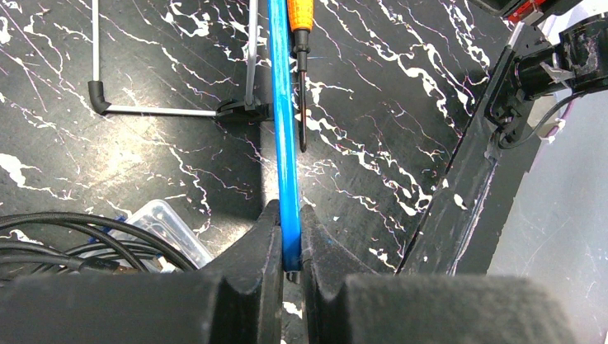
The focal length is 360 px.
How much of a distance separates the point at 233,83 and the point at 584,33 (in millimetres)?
411

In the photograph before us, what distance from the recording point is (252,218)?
33.1 cm

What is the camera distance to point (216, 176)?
1.050 ft

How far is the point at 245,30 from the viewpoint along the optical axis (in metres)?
0.346

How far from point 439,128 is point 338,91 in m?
0.149

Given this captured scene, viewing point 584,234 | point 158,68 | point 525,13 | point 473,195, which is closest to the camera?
point 525,13

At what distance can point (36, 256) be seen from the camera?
0.706 ft

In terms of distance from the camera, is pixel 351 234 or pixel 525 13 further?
pixel 351 234

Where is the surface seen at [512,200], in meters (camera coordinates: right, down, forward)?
(0.289, 0.040, 0.497)

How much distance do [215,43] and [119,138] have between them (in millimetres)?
124

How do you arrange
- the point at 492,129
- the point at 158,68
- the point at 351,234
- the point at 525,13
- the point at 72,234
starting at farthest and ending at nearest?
the point at 492,129
the point at 351,234
the point at 158,68
the point at 72,234
the point at 525,13

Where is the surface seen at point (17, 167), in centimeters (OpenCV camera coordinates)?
(-21.1, -0.3, 25.5)

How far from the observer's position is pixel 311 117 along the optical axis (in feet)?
1.211

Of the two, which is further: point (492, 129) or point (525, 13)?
point (492, 129)

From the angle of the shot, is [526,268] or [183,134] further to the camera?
[526,268]

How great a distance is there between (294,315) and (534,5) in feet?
0.989

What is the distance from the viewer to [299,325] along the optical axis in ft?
1.122

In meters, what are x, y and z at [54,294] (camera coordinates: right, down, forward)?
(-0.023, 0.011, 0.032)

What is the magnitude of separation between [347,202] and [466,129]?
21.1 centimetres

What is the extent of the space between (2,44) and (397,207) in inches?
15.26

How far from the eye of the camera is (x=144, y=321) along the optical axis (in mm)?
31

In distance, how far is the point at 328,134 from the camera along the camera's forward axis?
376 mm

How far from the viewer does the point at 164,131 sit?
30.4 cm
